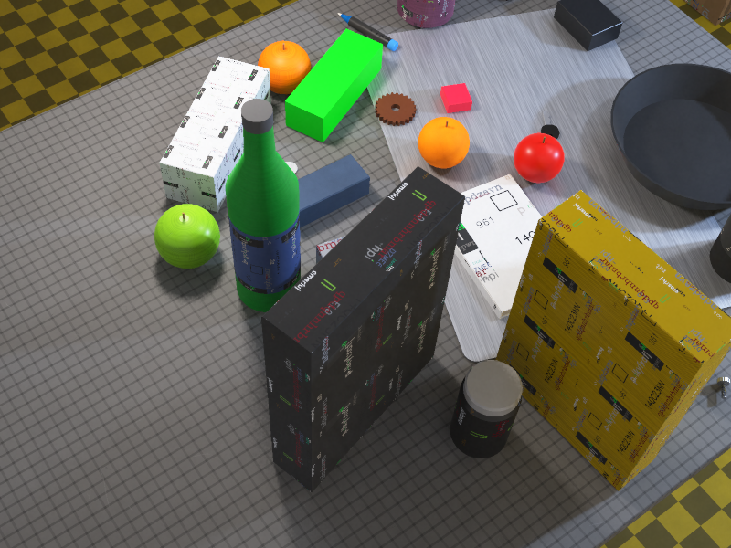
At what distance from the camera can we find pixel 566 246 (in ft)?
2.968

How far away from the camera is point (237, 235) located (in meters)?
1.072

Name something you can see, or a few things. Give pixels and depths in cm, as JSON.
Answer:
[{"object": "block", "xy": [333, 85], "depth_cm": 132.0}, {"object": "gear", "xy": [395, 115], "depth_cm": 134.7}]

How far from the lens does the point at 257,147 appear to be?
0.973 metres

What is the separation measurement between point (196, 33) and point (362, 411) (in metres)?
1.678

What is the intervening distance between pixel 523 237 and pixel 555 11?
0.417 meters

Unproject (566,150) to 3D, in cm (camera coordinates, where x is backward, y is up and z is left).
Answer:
(-133.5, 16.3, -26.5)

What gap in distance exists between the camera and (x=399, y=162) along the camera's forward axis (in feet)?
4.304

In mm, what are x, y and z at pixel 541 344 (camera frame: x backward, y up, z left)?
(-1034, -72, -180)

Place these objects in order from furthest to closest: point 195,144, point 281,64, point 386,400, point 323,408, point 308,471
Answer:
point 281,64, point 195,144, point 386,400, point 308,471, point 323,408

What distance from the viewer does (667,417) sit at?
92.5 cm

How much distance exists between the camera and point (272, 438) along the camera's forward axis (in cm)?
102.5

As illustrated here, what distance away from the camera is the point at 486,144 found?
1.335 m

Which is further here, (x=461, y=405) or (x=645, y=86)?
(x=645, y=86)

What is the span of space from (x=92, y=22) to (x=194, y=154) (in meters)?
1.442

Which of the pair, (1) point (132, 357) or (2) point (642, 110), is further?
(2) point (642, 110)

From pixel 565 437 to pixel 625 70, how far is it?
22.96 inches

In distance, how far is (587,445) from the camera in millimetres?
1070
